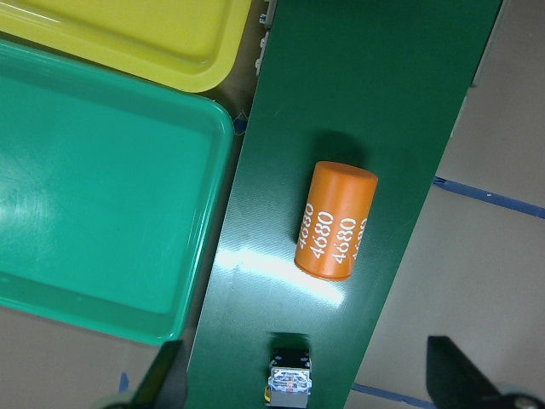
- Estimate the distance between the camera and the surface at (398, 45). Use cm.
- 28.0cm
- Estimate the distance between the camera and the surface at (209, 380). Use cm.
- 35.9cm
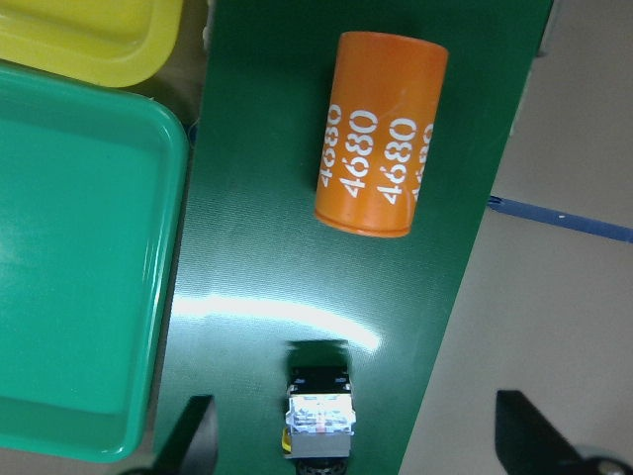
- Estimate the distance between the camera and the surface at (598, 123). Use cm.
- 29.8cm
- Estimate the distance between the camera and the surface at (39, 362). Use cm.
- 32.2cm
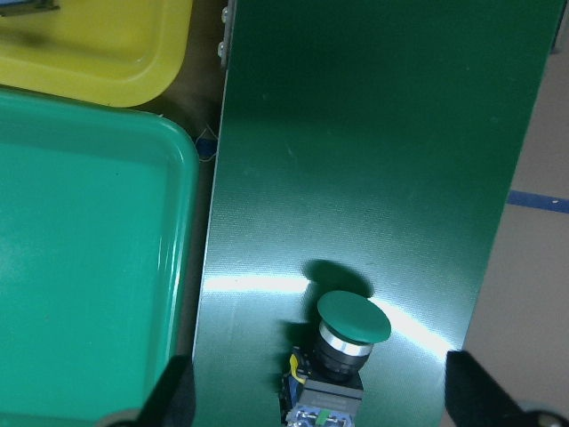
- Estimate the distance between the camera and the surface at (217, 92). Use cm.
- 25.4cm
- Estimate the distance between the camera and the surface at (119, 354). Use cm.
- 29.2cm
